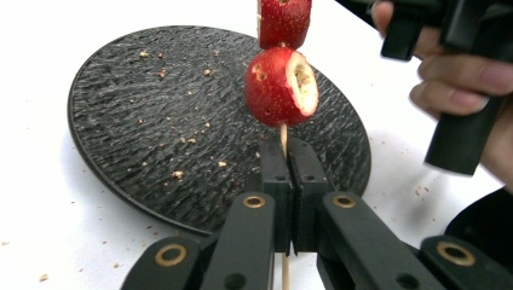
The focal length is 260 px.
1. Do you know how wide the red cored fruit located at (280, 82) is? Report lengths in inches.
1.0 in.
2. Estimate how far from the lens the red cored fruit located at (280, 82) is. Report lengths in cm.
8.6 cm.
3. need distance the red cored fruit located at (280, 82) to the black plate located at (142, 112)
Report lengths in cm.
11.7 cm.
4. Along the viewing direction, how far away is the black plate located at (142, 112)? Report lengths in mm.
169 mm.
